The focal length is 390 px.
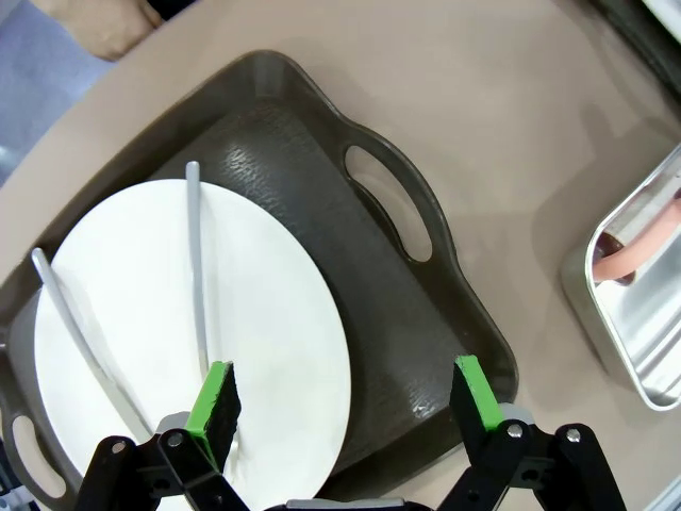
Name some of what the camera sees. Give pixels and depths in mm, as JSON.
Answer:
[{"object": "plate", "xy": [266, 320], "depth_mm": 226}, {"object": "knife", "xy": [195, 266], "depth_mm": 232}]

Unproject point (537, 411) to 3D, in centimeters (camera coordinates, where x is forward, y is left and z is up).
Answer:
(22.1, -13.3, -10.0)

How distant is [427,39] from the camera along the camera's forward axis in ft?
0.836

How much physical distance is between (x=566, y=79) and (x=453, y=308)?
200 mm

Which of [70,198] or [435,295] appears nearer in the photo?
[435,295]

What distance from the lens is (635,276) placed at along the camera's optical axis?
0.603ft

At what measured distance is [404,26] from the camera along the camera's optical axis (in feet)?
0.846

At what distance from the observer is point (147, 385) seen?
0.782ft

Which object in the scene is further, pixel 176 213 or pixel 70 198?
pixel 70 198

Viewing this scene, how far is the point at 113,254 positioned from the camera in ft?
0.796

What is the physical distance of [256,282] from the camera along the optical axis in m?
0.227

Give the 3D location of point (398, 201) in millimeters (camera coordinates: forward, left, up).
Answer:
(245, -38, 39)

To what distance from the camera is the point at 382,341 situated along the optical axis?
23.7cm

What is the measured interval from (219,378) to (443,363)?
0.153 m

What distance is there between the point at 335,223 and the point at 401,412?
0.129 metres

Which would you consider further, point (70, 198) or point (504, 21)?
point (70, 198)

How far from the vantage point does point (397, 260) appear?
0.241 meters

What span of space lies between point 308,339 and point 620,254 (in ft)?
0.604
